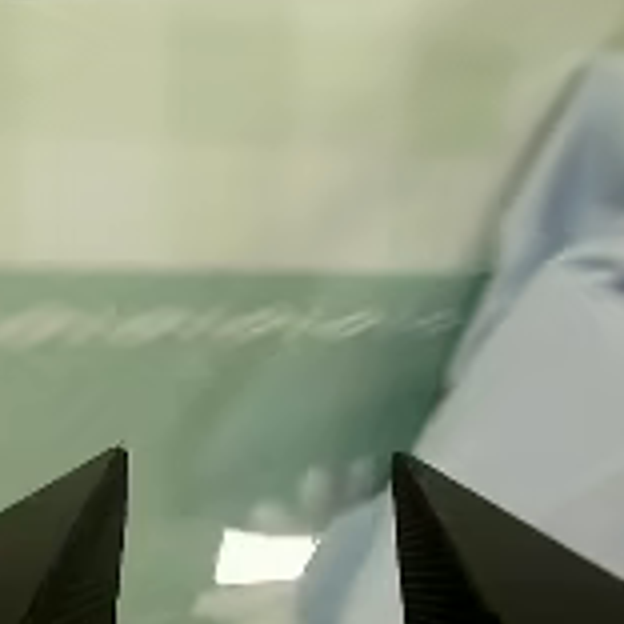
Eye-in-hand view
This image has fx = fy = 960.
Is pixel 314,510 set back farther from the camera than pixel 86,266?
yes
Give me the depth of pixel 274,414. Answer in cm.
about 32.0 cm
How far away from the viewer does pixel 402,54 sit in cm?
about 29.9 cm
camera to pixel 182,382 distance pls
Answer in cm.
about 30.0 cm
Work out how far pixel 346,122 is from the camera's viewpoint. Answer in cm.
about 29.8 cm
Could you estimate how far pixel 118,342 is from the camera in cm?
about 28.6 cm
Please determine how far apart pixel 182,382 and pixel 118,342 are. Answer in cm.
about 2.6 cm
